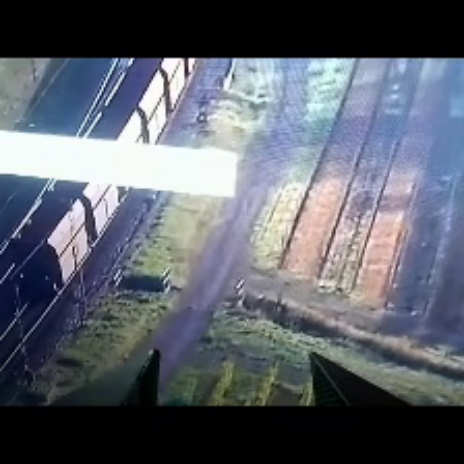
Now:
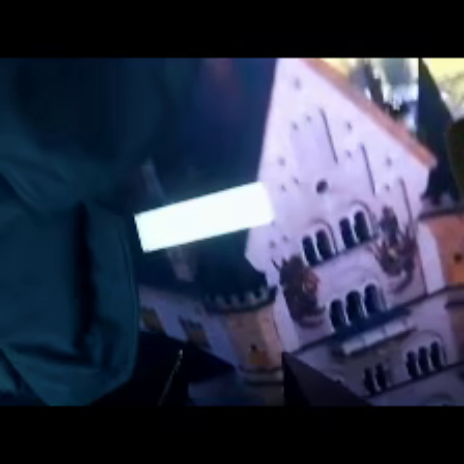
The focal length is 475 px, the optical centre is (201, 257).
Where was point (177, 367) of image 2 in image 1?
on the gripper
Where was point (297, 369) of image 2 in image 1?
on the gripper
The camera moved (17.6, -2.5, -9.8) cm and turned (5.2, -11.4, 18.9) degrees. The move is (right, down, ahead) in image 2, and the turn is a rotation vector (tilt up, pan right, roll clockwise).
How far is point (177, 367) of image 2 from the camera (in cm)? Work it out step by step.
Match in image 1: it moves with the camera, so can't triangulate
Estimated depth ≈ 17.4 cm
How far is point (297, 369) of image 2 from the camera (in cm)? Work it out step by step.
Match in image 1: it moves with the camera, so can't triangulate
Estimated depth ≈ 17.1 cm
